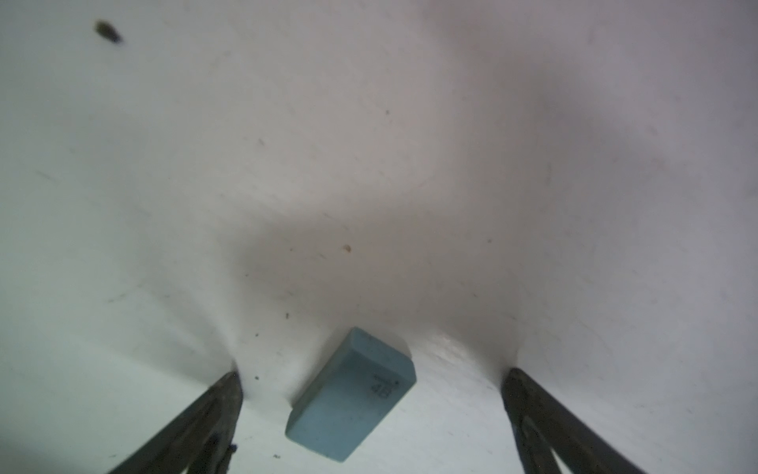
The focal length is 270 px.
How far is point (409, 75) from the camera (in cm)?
6.0
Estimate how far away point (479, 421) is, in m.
0.10
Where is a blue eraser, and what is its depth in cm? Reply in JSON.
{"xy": [353, 393], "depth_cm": 8.4}
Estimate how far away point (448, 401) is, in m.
0.10
